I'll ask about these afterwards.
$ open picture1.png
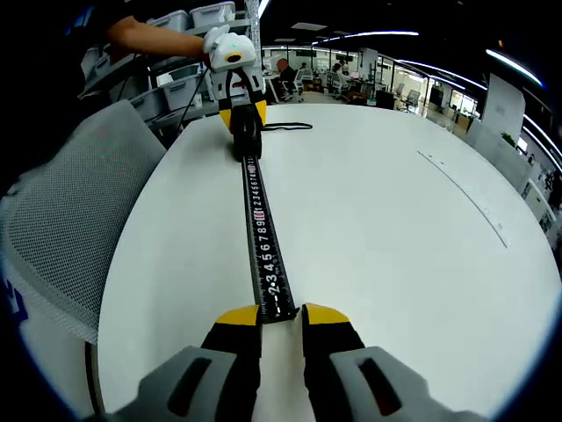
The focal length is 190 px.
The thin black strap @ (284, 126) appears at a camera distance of 40 cm.
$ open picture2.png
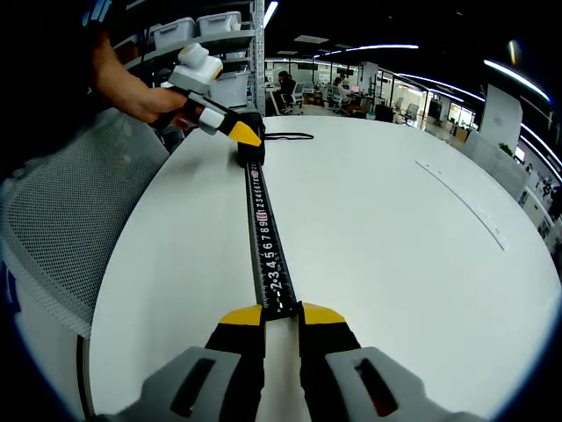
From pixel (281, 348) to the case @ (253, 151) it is 26 cm.
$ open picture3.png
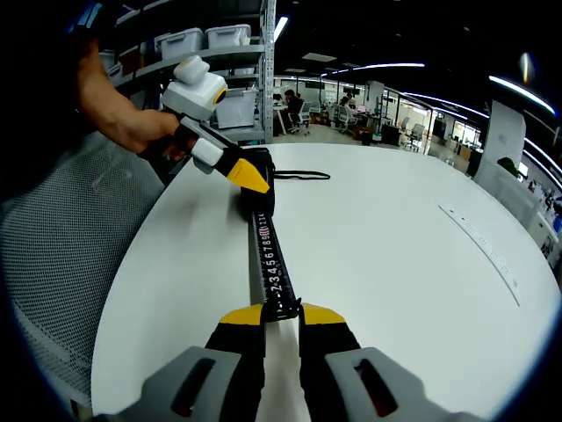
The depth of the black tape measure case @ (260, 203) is 23 cm.
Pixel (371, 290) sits 16 cm from the camera.
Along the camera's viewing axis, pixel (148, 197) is 30 cm out.
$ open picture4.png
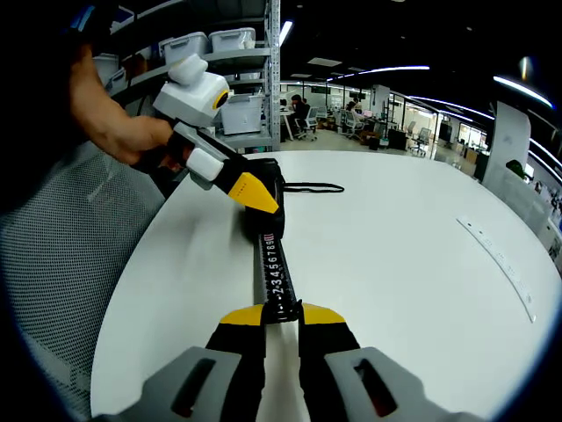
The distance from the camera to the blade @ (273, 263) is 15 cm.
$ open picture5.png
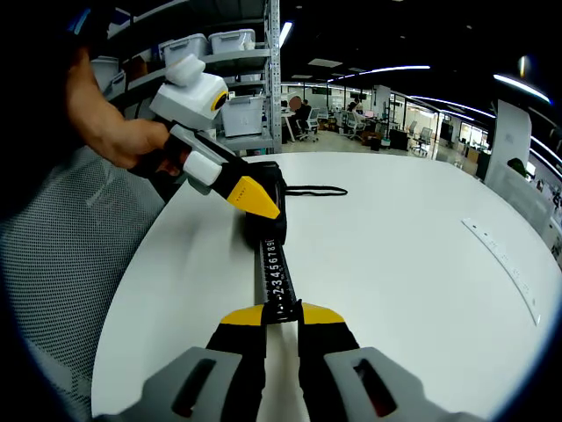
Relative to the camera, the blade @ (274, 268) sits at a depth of 15 cm.
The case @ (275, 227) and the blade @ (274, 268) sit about 5 cm from each other.
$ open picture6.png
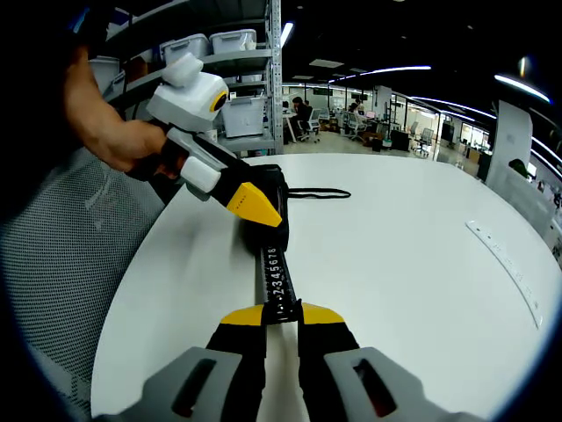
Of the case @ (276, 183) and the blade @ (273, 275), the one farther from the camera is the case.
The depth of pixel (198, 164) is 15 cm.
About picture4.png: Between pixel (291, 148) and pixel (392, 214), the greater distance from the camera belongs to pixel (291, 148).
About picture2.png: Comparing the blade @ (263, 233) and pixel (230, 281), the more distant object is the blade @ (263, 233).
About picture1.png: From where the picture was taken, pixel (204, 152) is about 33 cm away.
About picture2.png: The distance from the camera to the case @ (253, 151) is 28 cm.
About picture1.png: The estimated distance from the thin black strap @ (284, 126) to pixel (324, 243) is 33 cm.
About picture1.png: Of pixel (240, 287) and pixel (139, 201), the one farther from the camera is pixel (139, 201).
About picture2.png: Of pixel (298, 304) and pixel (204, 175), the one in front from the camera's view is pixel (298, 304).
